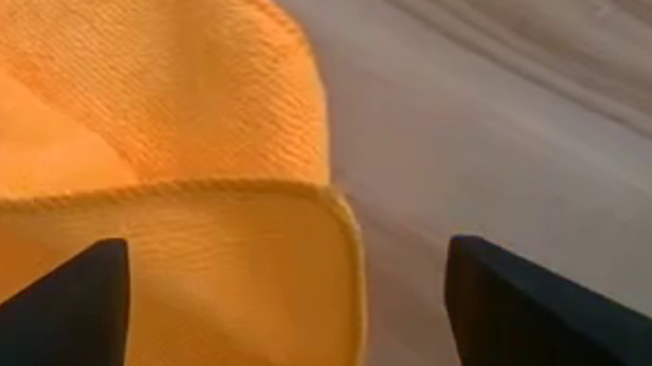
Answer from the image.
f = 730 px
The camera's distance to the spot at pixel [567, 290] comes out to 9.0 centimeters.
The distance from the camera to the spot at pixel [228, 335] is 20.1 centimeters.
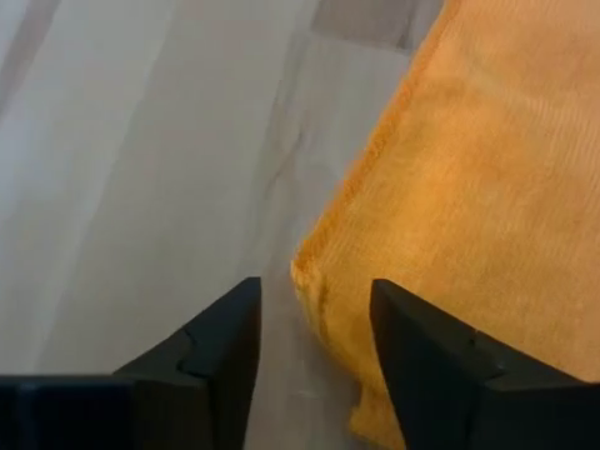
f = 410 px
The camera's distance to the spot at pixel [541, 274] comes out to 12.7 centimeters.
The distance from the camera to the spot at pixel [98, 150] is 13.2 centimeters.
